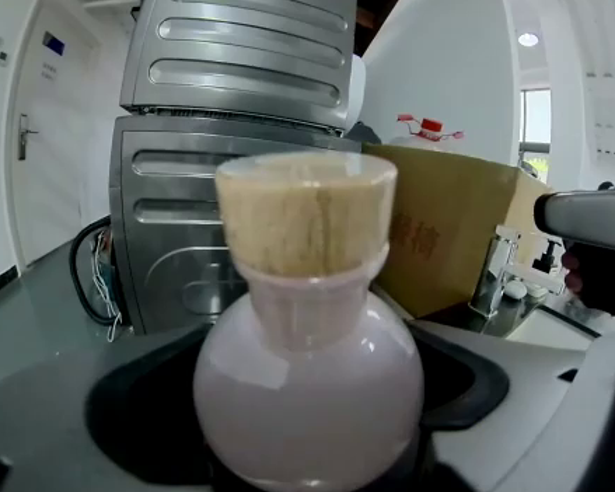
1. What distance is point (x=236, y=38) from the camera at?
~27.7 centimeters
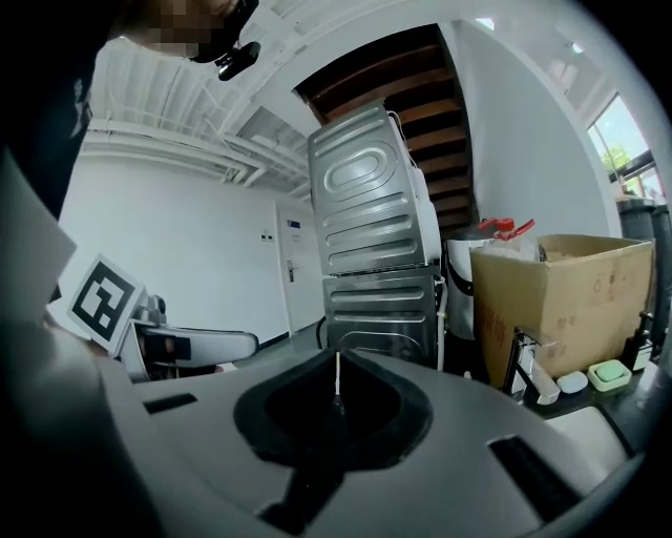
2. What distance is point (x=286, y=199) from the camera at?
~249.8 centimeters
